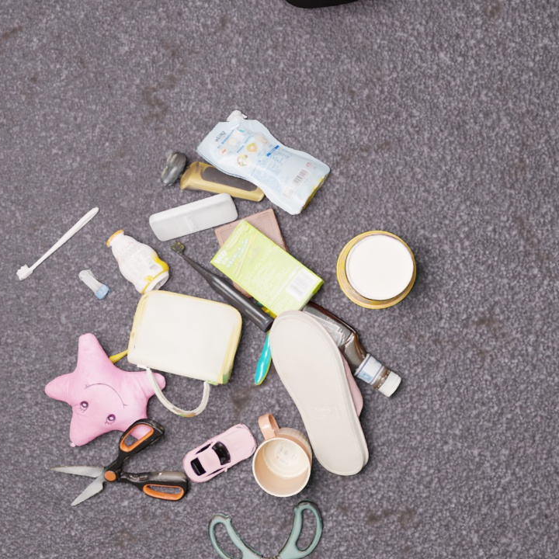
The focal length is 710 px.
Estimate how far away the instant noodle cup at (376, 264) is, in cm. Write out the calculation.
Endpoints: (336, 269), (416, 269)
Real size ~ 11.7 cm
Apparent size = 416 - 336 = 80 px
Distance from the camera = focal length * real size / apparent size = 710 * 11.7 / 80 = 103.8 cm
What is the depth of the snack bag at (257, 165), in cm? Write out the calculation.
Endpoints: (213, 127), (314, 193)
Real size ~ 18.7 cm
Apparent size = sqrt((314 - 213)**2 + (193 - 127)**2) = 121 px
Distance from the camera = focal length * real size / apparent size = 710 * 18.7 / 121 = 109.7 cm
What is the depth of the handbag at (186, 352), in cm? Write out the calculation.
Endpoints: (201, 298), (172, 412)
Real size ~ 18.2 cm
Apparent size = sqrt((201 - 172)**2 + (412 - 298)**2) = 118 px
Distance from the camera = focal length * real size / apparent size = 710 * 18.2 / 118 = 109.5 cm
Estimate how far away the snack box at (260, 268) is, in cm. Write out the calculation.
Endpoints: (225, 240), (306, 304)
Real size ~ 15.6 cm
Apparent size = sqrt((306 - 225)**2 + (304 - 240)**2) = 103 px
Distance from the camera = focal length * real size / apparent size = 710 * 15.6 / 103 = 107.5 cm
